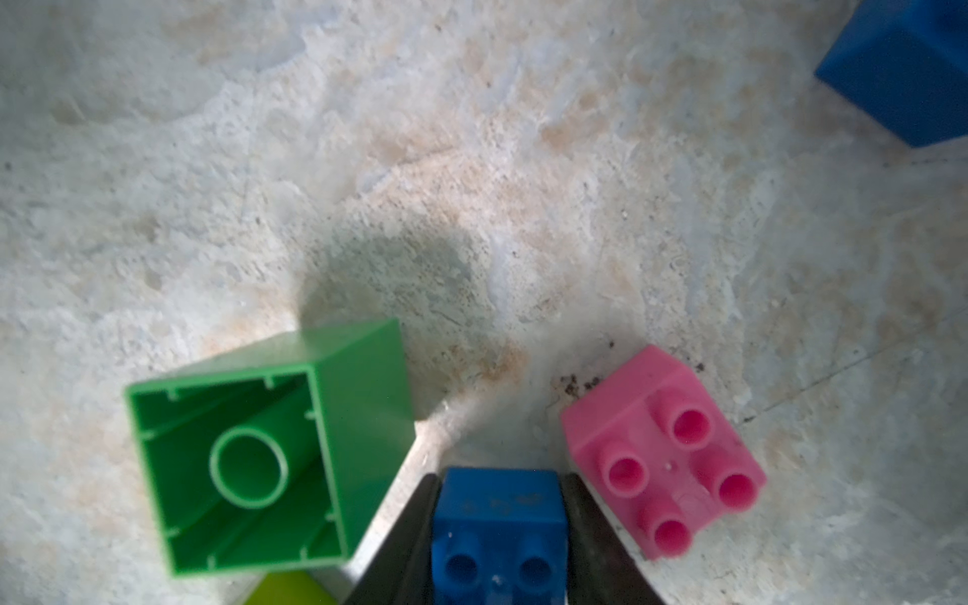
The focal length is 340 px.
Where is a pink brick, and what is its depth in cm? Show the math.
Pixel: (660, 452)
Edge pixels: (602, 497), (720, 411)
Apparent span = √((720 − 602)² + (497 − 411)²) = 146 px
Real span ≈ 3.1 cm
Distance from the camera = focal length × real span / apparent span = 340 × 3.1 / 146 = 7.2 cm
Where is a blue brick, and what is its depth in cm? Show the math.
Pixel: (499, 551)
Edge pixels: (433, 536), (566, 536)
Apparent span = 566 − 433 = 133 px
Real span ≈ 3.0 cm
Distance from the camera = focal length × real span / apparent span = 340 × 3.0 / 133 = 7.7 cm
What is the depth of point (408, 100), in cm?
8.7
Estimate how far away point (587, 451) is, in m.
0.076
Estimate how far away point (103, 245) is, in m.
0.093
